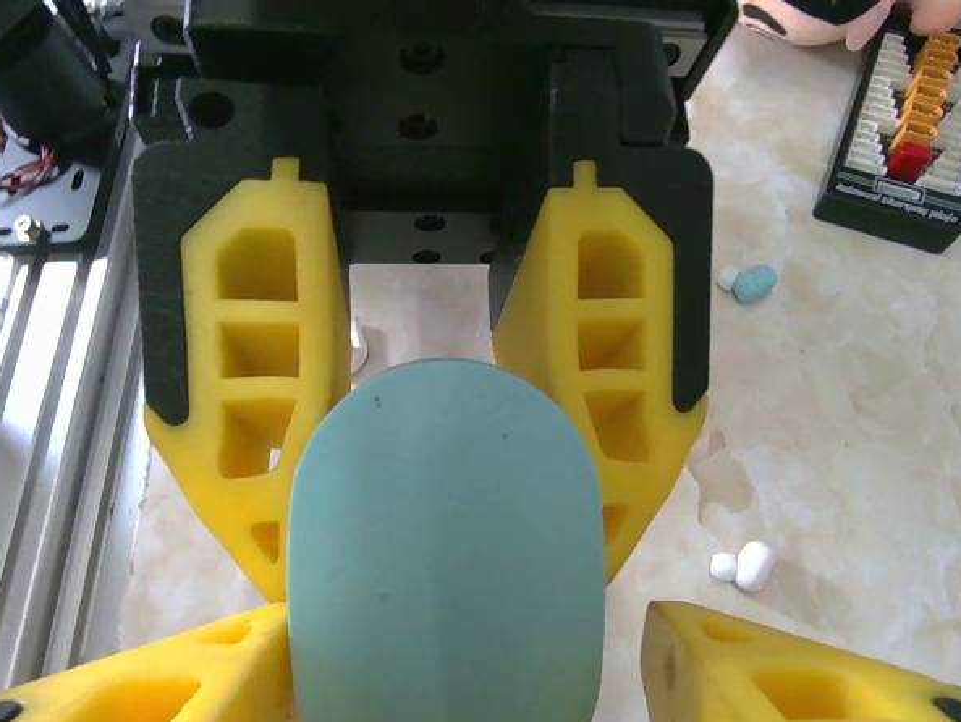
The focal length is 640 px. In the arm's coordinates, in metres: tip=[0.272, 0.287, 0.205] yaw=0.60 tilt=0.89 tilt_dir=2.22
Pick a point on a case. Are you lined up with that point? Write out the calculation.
Case: pixel (442, 567)
Going straight down, the gripper lands at: (478, 635)
Error right in the picture ≈ -0.004 m
Error up in the picture ≈ 0.007 m
Picture right, in the arm's axes = (cos(yaw), sin(yaw)) = (cos(0.60), sin(0.60)) = (0.825, 0.565)
Picture up, in the arm's axes = (-sin(yaw), cos(yaw)) = (-0.565, 0.825)
Move = error right × picture right + error up × picture up = -0.004 × (0.825, 0.565) + 0.007 × (-0.565, 0.825) = (-0.007, 0.004) m
Target = tip + move = (0.272, 0.287) + (-0.007, 0.004) = (0.265, 0.291) m
Distance to move = √((-0.007)² + 0.004²) = 0.008 m
Lined up (within 0.02 m)? 0.008 < 0.02, so yes
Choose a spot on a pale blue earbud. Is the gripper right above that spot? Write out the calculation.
Pale blue earbud: pixel (749, 284)
Going straight down, the gripper lands at: (478, 635)
Error right in the picture ≈ 0.127 m
Error up in the picture ≈ 0.175 m
Picture right, in the arm's axes = (cos(yaw), sin(yaw)) = (cos(0.60), sin(0.60)) = (0.825, 0.565)
Picture up, in the arm's axes = (-sin(yaw), cos(yaw)) = (-0.565, 0.825)
Move = error right × picture right + error up × picture up = 0.127 × (0.825, 0.565) + 0.175 × (-0.565, 0.825) = (0.006, 0.216) m
Target = tip + move = (0.272, 0.287) + (0.006, 0.216) = (0.278, 0.503) m
Distance to move = √(0.006² + 0.216²) = 0.216 m
Lined up (within 0.02 m)? 0.216 ≥ 0.02, so no
